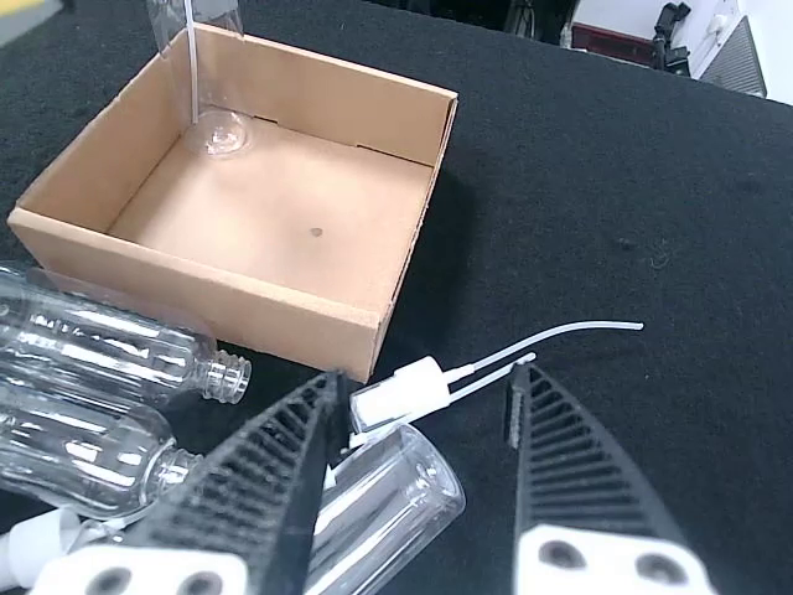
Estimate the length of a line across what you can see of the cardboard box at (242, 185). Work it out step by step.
True size ~ 15.8 cm
Opposite edges: (80, 134), (414, 240)
Size in pixels = sqrt((414 - 80)**2 + (240 - 134)**2) = 350 px
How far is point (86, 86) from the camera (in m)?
0.327
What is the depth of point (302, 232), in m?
0.287
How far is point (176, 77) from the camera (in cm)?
28.9
